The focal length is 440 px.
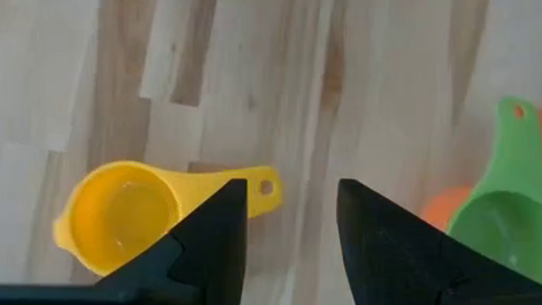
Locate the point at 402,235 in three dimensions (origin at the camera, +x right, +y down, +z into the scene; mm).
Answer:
(23, 14, 76)

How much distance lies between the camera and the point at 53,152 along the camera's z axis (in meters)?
0.31

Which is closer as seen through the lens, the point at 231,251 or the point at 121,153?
the point at 231,251

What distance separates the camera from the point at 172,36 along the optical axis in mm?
318

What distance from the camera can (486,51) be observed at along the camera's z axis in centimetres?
34.0

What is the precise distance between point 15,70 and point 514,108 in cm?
34.9

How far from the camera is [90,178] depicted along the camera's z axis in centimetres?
27.0

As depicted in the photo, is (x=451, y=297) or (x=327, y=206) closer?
(x=451, y=297)

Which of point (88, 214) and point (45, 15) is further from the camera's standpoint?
point (45, 15)

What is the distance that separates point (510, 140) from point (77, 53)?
30.4cm

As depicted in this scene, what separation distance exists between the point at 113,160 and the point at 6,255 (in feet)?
0.32

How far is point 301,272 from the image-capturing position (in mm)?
318

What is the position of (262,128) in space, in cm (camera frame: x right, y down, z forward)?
(-0.6, -1.8, 32.1)

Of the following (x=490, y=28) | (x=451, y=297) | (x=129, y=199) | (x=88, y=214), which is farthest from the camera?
(x=490, y=28)

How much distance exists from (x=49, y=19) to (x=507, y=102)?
12.94 inches

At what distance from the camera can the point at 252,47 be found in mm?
323

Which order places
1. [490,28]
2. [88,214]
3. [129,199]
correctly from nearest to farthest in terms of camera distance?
[88,214] → [129,199] → [490,28]

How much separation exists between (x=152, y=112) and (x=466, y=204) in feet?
0.72

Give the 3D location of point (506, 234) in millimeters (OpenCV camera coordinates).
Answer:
(164, 57, 312)

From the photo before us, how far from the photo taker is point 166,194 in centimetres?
30.9

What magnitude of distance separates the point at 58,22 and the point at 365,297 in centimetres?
31.0

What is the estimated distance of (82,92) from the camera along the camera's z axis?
31.0cm

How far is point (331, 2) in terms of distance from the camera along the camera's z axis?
0.33m
